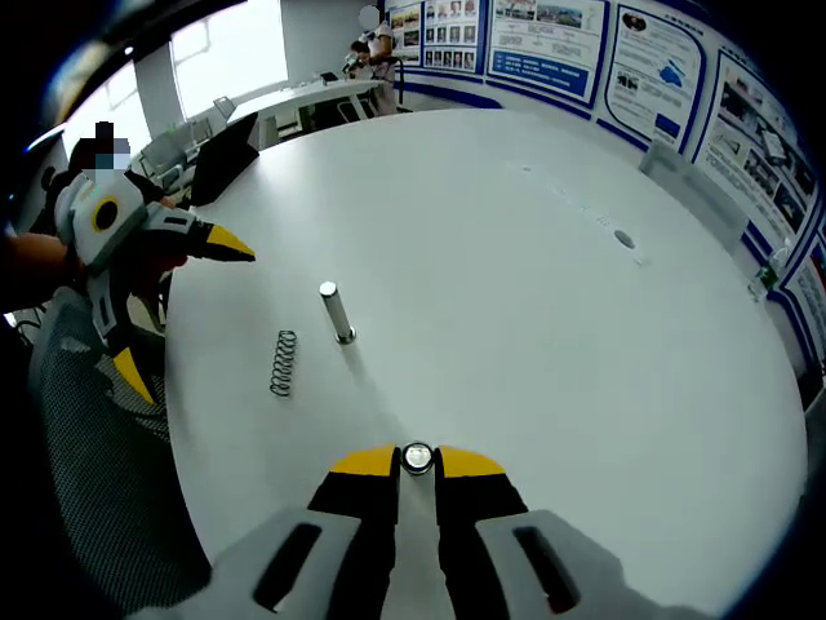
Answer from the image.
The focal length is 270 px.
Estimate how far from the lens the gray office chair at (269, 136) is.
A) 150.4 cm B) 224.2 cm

A

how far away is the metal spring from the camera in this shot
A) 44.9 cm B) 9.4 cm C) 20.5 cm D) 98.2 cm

C

